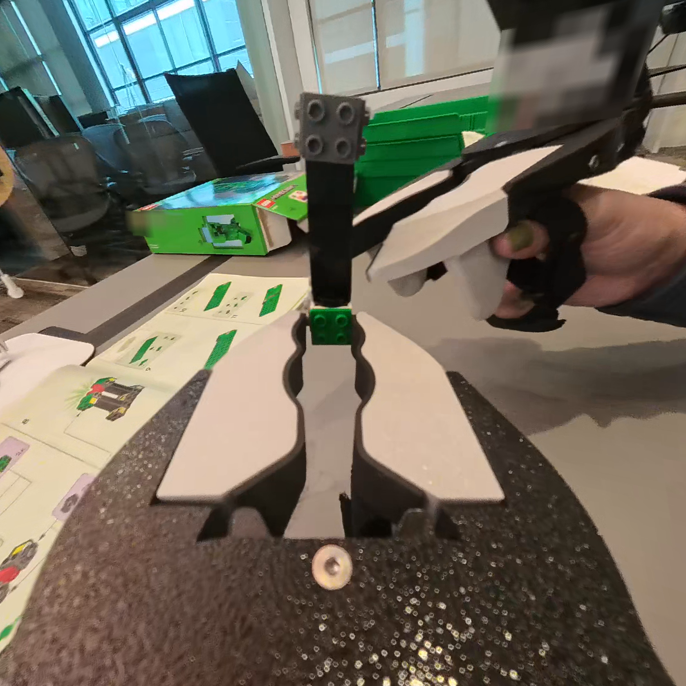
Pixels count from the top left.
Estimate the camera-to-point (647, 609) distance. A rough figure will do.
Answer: roughly 0.14 m
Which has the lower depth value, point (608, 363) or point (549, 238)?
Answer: point (549, 238)
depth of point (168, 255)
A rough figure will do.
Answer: roughly 0.57 m
